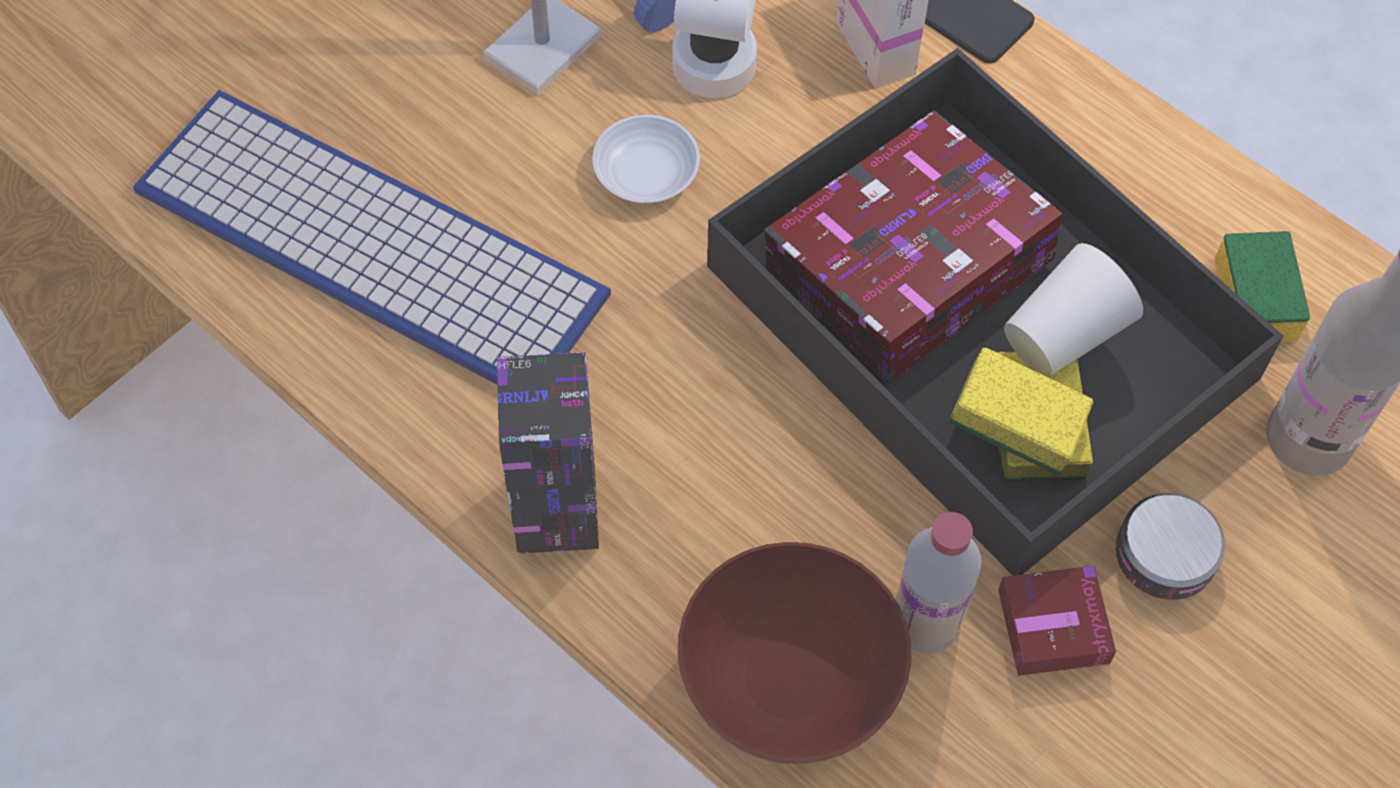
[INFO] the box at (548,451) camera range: 1.48 m
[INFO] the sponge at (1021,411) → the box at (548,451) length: 0.41 m
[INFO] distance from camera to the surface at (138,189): 1.80 m
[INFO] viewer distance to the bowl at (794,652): 1.59 m
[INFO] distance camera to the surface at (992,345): 1.74 m
